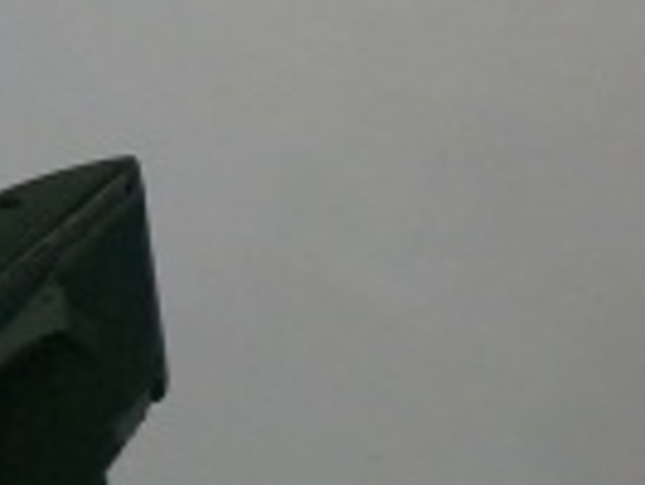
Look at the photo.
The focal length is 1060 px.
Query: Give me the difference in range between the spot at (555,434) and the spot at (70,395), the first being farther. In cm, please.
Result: Roughly 6.7 cm.
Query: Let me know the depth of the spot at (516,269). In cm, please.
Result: 16.3 cm or so.
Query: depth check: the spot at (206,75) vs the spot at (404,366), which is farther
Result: The spot at (206,75) sits farther back.
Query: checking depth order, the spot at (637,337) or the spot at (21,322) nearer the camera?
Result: It looks like the spot at (21,322) is nearer.
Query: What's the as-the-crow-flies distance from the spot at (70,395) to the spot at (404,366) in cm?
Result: About 8.4 cm.
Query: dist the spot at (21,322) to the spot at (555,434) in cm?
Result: 9.2 cm
